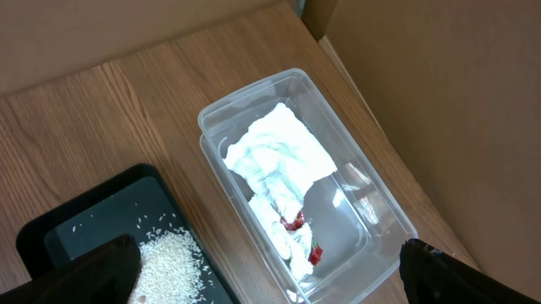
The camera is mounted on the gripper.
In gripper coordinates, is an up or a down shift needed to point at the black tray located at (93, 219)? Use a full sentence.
For pointing at the black tray located at (93, 219), the required vertical shift in the gripper frame is down.
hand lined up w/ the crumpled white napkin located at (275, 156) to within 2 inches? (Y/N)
N
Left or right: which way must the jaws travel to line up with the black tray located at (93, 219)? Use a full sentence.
In the photo, the black tray located at (93, 219) is found to the left of the gripper.
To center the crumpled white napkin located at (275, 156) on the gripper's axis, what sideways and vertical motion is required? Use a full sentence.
The in-plane displacement from the gripper axis to the crumpled white napkin located at (275, 156) amounts to 0.6 centimeters right and 12.9 centimeters down.
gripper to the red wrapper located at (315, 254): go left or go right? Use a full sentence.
The side of the gripper that the red wrapper located at (315, 254) is on is the right.
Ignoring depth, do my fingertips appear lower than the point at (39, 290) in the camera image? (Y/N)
N.
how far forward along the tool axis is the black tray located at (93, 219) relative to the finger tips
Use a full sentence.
The fingertips would come level with the black tray located at (93, 219) after a forward move of 23.8 centimeters.
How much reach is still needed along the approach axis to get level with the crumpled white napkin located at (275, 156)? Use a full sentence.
Ignoring sideways offset, the crumpled white napkin located at (275, 156) is ahead of the fingertips along the tool axis by 32.8 centimeters.
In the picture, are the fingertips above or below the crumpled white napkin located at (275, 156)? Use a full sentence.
The fingertips appear below the crumpled white napkin located at (275, 156) in the picture.
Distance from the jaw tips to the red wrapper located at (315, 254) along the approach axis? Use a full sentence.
Looking down the gripper's axis, the fingertips are behind the red wrapper located at (315, 254) by 24.0 centimeters.
